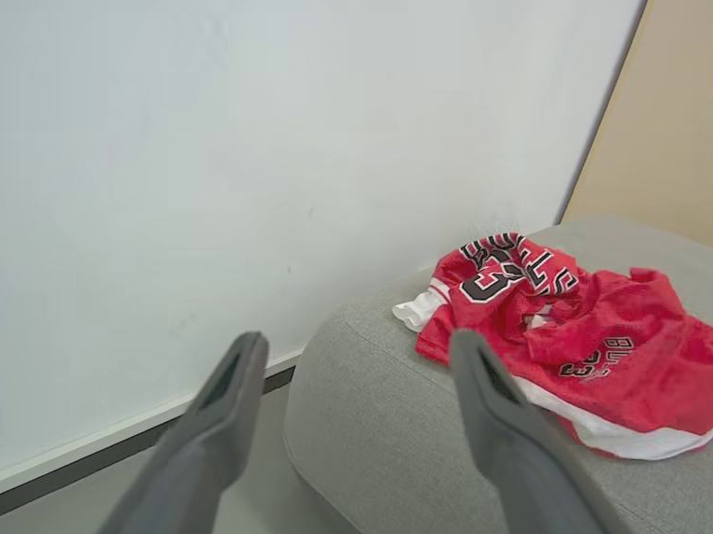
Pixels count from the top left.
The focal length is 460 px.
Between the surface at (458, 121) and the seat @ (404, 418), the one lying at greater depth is the surface at (458, 121).
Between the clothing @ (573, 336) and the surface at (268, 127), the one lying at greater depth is the surface at (268, 127).
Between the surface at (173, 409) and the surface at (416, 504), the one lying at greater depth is the surface at (173, 409).
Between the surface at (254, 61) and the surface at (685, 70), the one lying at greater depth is the surface at (685, 70).
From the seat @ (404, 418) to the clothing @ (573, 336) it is 7.1 in.
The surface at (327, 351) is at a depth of 21.1 in.
